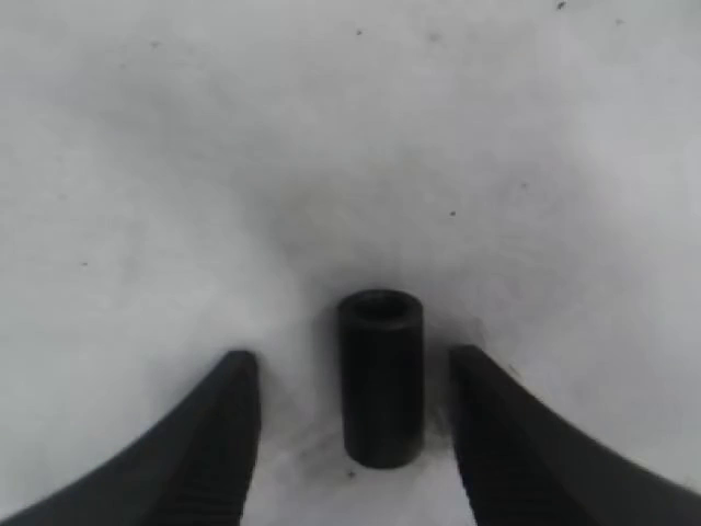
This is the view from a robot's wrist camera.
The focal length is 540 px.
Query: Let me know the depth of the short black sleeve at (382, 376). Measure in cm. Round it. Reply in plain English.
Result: The distance from the camera to the short black sleeve at (382, 376) is 11 centimetres.
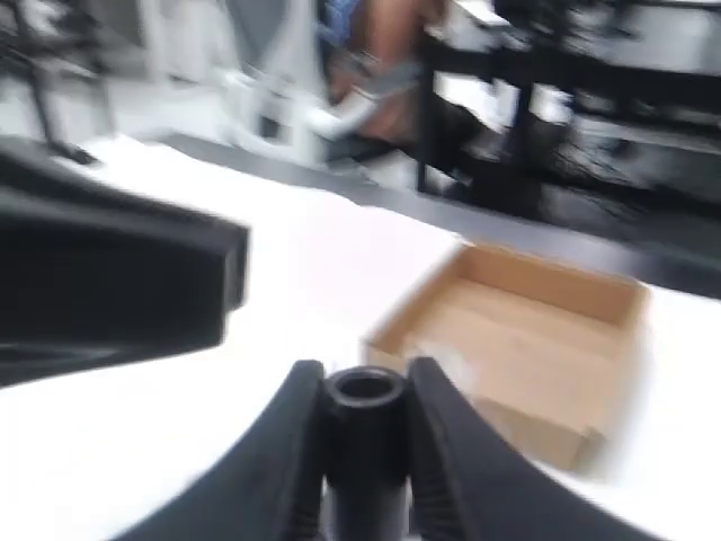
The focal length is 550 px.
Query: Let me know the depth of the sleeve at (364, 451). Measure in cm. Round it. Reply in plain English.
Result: The distance from the camera to the sleeve at (364, 451) is 10 centimetres.
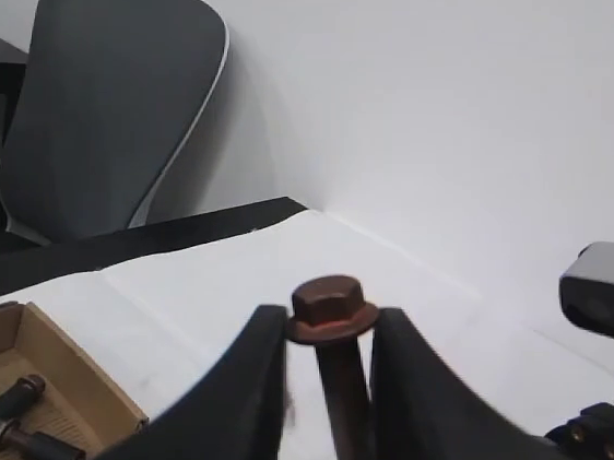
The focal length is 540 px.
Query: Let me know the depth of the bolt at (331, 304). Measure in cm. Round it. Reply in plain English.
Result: The distance from the camera to the bolt at (331, 304) is 11 centimetres.
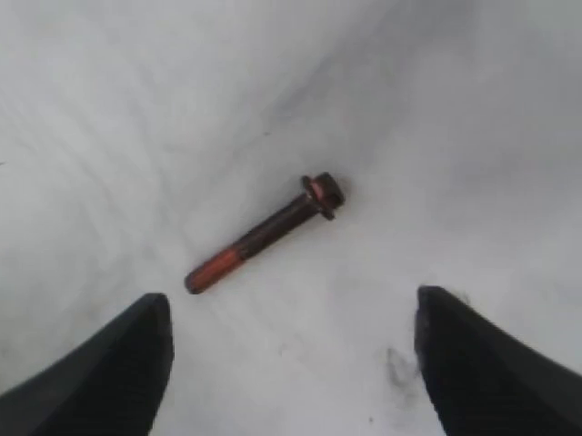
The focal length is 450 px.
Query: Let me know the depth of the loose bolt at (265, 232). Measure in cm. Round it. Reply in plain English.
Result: The distance from the camera to the loose bolt at (265, 232) is 19 centimetres.
